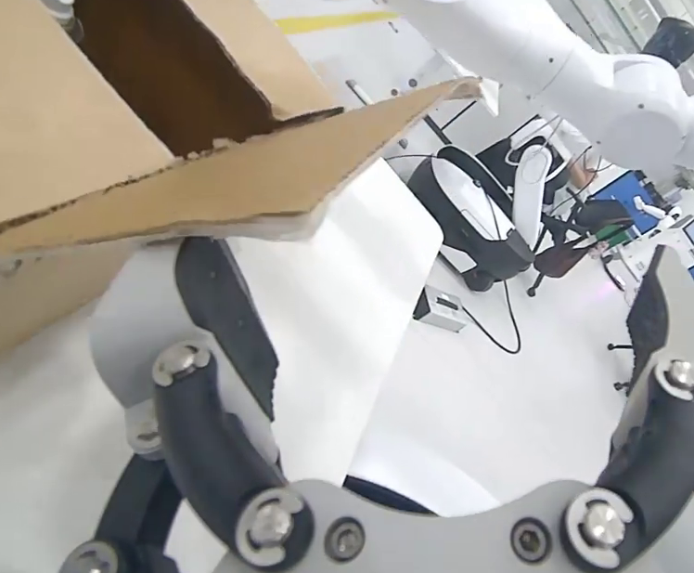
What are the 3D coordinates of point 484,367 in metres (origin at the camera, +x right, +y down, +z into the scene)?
(0.611, 0.368, 1.964)

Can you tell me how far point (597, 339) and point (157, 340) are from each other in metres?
3.598

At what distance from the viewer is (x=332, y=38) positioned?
8.504 feet

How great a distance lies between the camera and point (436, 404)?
1649mm

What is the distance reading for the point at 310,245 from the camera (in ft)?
1.743

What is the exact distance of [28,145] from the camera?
172 mm

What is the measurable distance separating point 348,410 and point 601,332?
137.10 inches

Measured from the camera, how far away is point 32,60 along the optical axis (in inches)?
7.41

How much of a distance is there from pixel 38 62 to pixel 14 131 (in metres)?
0.041

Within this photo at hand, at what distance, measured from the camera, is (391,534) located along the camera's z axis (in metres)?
0.062

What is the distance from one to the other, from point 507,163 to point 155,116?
2075mm

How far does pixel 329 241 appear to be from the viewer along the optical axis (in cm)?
56.2

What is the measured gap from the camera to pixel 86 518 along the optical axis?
277 mm

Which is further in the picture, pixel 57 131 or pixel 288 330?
pixel 288 330

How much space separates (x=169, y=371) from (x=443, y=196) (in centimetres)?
185.8

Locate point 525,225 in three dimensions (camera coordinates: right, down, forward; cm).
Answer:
(86.8, -29.2, 205.3)

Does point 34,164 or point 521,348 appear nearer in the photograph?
point 34,164

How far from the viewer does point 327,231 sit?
0.570 metres

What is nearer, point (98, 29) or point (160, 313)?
point (160, 313)

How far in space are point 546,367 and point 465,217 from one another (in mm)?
1064

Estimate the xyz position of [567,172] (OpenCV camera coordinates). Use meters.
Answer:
(1.044, -0.538, 1.934)

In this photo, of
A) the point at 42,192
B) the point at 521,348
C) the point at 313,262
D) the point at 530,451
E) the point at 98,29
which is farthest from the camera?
the point at 521,348

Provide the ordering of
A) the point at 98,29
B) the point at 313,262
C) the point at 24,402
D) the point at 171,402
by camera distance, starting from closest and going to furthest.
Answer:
1. the point at 171,402
2. the point at 24,402
3. the point at 98,29
4. the point at 313,262
